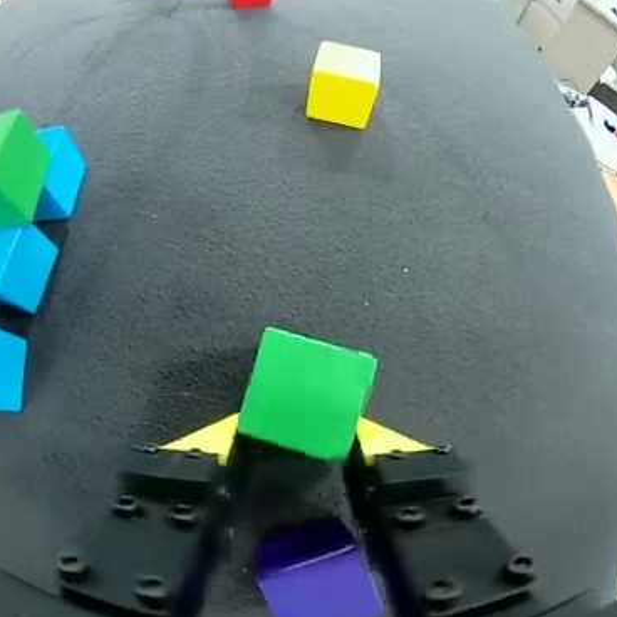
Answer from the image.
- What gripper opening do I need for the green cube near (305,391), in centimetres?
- 3.1 cm.
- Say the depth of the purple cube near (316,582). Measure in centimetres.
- 7.2 cm.
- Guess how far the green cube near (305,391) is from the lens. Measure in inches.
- 3.5 in.
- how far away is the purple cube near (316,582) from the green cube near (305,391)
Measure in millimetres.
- 57 mm.
